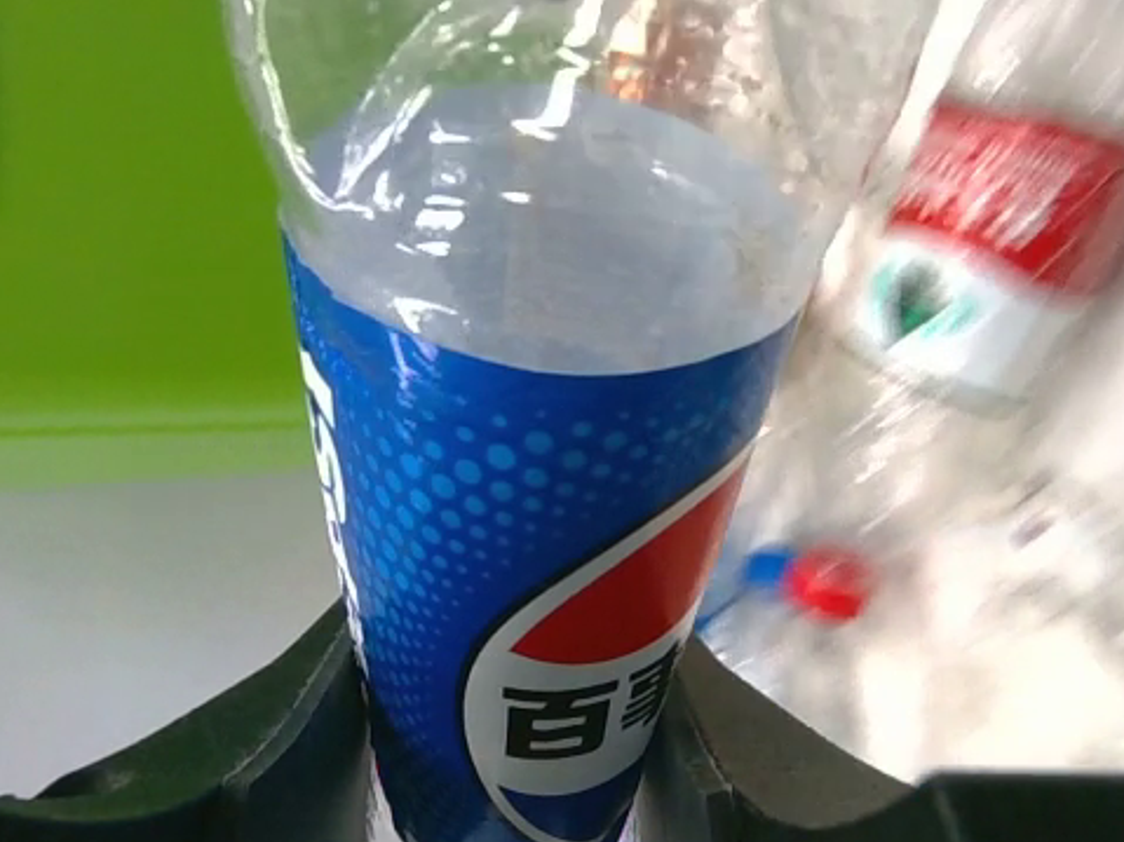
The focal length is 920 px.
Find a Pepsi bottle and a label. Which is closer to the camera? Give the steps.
Pepsi bottle: pixel (562, 188), depth ≈ 5.9 cm
Label: pixel (1017, 214), depth ≈ 26.7 cm
Depths: 5.9 < 26.7
Closer to the camera: Pepsi bottle
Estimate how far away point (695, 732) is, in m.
0.09
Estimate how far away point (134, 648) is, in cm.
65.5
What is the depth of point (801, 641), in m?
0.41
